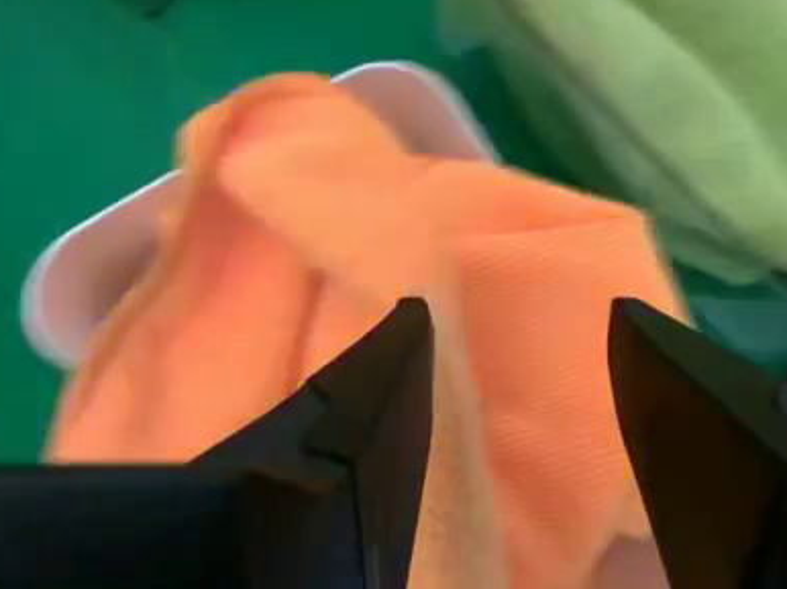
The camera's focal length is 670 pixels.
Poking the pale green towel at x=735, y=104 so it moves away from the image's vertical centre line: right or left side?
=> left
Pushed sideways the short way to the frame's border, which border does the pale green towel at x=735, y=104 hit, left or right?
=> right
